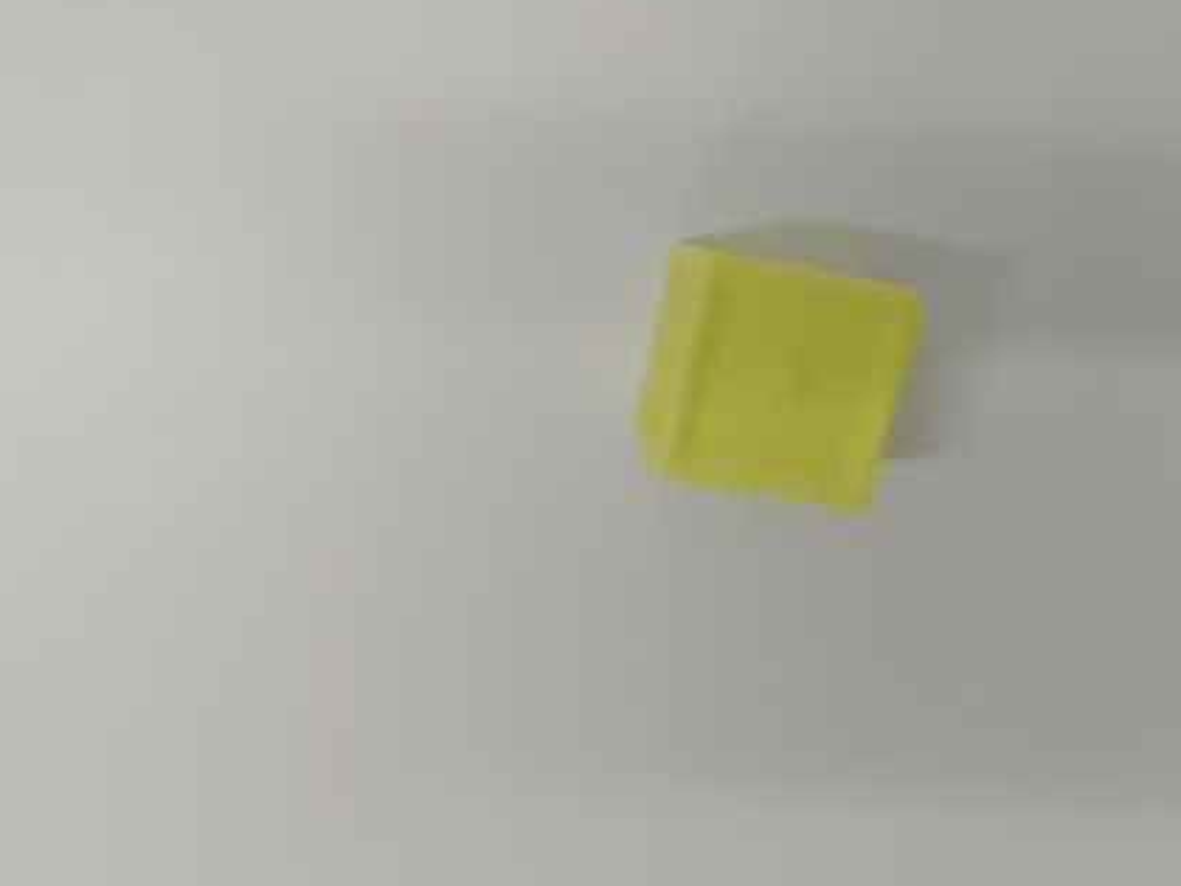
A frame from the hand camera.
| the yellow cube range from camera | 34.7 centimeters |
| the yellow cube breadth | 6.2 centimeters |
